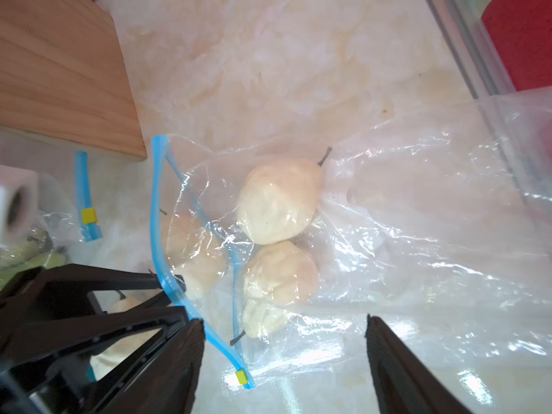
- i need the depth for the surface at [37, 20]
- 0.221 metres
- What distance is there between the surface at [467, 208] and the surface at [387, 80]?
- 0.146 metres
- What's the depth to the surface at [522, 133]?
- 0.212 metres
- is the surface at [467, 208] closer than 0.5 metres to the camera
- yes
